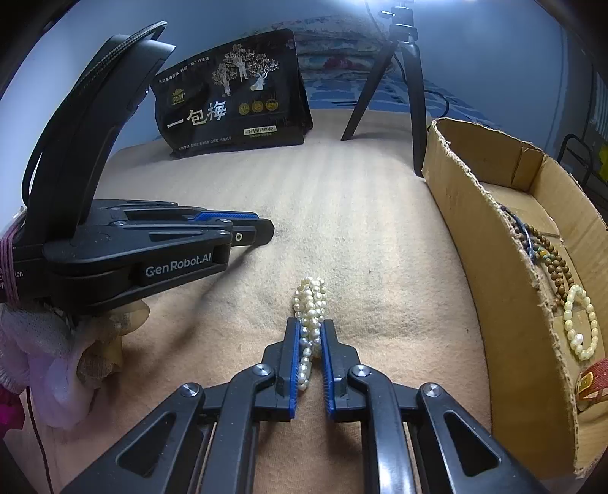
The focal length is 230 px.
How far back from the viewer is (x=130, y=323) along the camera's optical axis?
0.09 metres

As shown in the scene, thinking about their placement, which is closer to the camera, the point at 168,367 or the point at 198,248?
the point at 198,248

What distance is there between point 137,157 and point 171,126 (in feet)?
0.61

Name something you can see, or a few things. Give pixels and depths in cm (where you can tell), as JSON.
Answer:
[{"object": "pale bead bracelet", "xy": [580, 327]}, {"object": "open cardboard box", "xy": [494, 266], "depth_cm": 8.7}, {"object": "bunched pearl bracelet", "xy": [310, 304]}]

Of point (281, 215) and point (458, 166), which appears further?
point (281, 215)

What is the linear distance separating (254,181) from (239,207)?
0.04 meters

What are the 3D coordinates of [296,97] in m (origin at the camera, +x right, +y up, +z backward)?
(-0.012, 0.205, -0.234)

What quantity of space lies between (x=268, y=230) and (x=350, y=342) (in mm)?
96

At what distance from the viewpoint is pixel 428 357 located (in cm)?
10.3

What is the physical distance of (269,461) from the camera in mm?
80

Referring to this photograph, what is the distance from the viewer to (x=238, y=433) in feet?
0.16

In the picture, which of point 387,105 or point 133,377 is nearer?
point 133,377

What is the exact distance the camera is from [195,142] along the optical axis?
295 mm

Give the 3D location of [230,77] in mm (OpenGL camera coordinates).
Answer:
(-101, 247, -224)

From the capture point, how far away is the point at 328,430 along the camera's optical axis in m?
0.09

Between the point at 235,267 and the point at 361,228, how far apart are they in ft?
0.31

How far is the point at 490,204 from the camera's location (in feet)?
0.27

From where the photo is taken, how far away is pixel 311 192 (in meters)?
0.20
